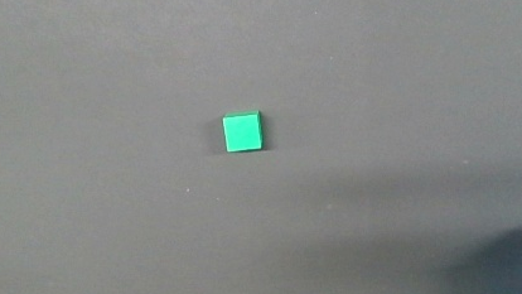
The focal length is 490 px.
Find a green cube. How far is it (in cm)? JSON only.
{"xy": [241, 126], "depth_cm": 51.6}
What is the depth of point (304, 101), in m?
0.523
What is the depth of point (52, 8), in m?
0.497
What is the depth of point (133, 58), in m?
0.511
